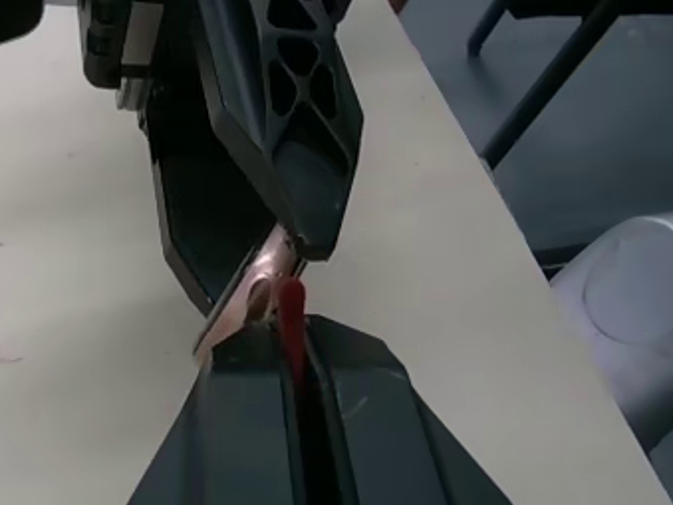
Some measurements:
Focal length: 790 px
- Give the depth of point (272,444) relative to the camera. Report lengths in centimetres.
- 6.8 centimetres
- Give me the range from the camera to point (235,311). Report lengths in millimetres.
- 126 millimetres
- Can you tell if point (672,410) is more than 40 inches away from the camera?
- no
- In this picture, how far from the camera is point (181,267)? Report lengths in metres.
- 0.172 metres
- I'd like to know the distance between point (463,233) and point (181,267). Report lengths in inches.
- 4.6 inches
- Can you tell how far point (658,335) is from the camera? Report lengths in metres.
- 0.409 metres
